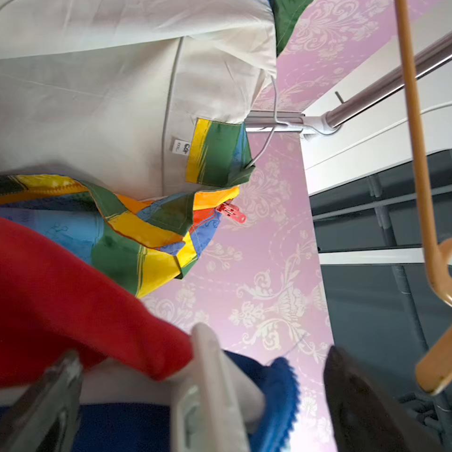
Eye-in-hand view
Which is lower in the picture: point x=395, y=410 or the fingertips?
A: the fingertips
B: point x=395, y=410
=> B
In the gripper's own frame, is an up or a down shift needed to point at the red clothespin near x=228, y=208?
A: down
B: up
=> A
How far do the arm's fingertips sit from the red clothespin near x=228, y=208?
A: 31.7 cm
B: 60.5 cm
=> A
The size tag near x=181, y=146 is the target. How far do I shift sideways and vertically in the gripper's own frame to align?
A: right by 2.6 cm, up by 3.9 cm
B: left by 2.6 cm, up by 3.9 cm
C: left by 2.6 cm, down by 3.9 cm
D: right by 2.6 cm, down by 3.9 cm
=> C
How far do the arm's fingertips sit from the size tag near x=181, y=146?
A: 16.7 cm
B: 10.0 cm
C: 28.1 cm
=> C
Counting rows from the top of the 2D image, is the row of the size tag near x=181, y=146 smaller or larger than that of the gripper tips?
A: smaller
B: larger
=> A
